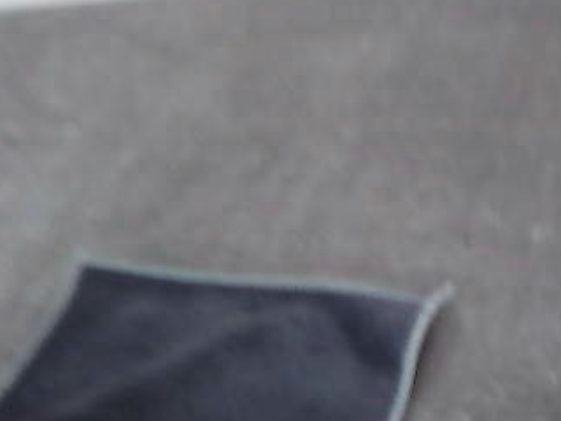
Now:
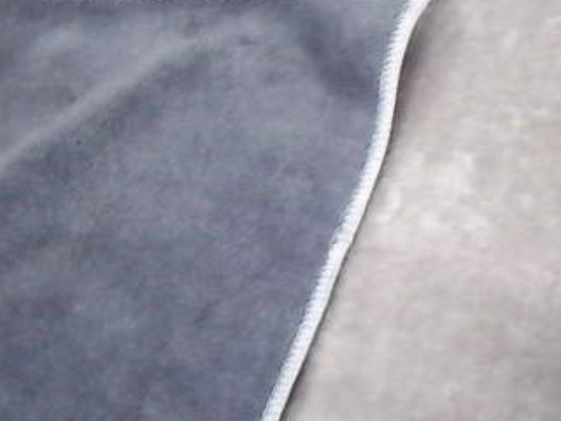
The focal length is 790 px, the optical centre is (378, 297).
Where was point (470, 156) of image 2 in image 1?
[468, 417]
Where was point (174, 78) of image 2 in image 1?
[236, 344]
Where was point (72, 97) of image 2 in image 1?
[149, 352]
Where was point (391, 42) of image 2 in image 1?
[411, 333]
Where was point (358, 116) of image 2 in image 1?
[384, 382]
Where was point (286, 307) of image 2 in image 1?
out of view
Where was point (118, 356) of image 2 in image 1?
out of view
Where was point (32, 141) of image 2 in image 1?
[111, 384]
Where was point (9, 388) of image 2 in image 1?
out of view
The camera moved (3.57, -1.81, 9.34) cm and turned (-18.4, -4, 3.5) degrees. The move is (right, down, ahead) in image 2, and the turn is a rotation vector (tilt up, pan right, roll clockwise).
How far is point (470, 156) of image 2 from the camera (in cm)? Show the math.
Same point in image 1: (468, 417)
Lens distortion: small
Without the rotation = (468, 417) rotated by (18.4, 4, -3.5) degrees = (525, 153)
Parallax in x = 525 − 470 = 55 px
Pixels from centre = 525 − 378 = 147 px
Depth = (focal length × move right − pixels from centre × move ahead) / parallax = (790 × 3.57 − 147 × 9.34) / 55 = (2820.3 − 1372.98) / 55 = 1447.32 / 55 = 26.3 cm
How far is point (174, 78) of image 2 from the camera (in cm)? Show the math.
Same point in image 1: (236, 344)
Lens distortion: small
Without the rotation = (236, 344) rotated by (18.4, 4, -3.5) degrees = (284, 94)
Parallax in x = 284 − 174 = 110 px
Pixels from centre = 284 − 378 = -94 px
Depth = (focal length × move right − pixels from centre × move ahead) / parallax = (790 × 3.57 − (-94) × 9.34) / 110 = (2820.3 − (-877.96)) / 110 = 3698.26 / 110 = 33.6 cm
